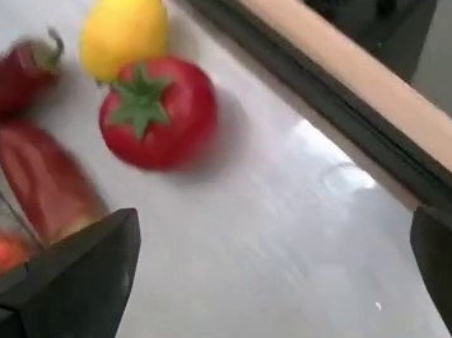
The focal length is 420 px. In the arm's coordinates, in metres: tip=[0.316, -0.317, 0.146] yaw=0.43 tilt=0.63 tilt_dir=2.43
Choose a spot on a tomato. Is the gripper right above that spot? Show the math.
Tomato: pixel (158, 109)
Going straight down, the gripper lands at: (326, 236)
Gap right in the image ≈ -0.076 m
Gap up in the image ≈ 0.063 m
Image right, in the arm's axes = (cos(yaw), sin(yaw)) = (cos(0.43), sin(0.43)) = (0.909, 0.417)
Image up, in the arm's axes = (-sin(yaw), cos(yaw)) = (-0.417, 0.909)
Move = gap right · image right + gap up · image up = -0.076 · (0.909, 0.417) + 0.063 · (-0.417, 0.909) = (-0.095, 0.026) m
Goal = tip + move = (0.316, -0.317) + (-0.095, 0.026) = (0.221, -0.291) m
Length of the move = √((-0.095)² + 0.026²) = 0.098 m
Lined up (within 0.02 m)? 0.098 ≥ 0.02, so no
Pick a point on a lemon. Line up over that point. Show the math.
Lemon: pixel (124, 34)
Going straight down, the gripper lands at: (326, 236)
Gap right in the image ≈ -0.110 m
Gap up in the image ≈ 0.118 m
Image right, in the arm's axes = (cos(yaw), sin(yaw)) = (cos(0.43), sin(0.43)) = (0.909, 0.417)
Image up, in the arm's axes = (-sin(yaw), cos(yaw)) = (-0.417, 0.909)
Move = gap right · image right + gap up · image up = -0.110 · (0.909, 0.417) + 0.118 · (-0.417, 0.909) = (-0.149, 0.061) m
Goal = tip + move = (0.316, -0.317) + (-0.149, 0.061) = (0.167, -0.256) m
Length of the move = √((-0.149)² + 0.061²) = 0.161 m
Already lined up (within 0.02 m)? 0.161 ≥ 0.02, so no
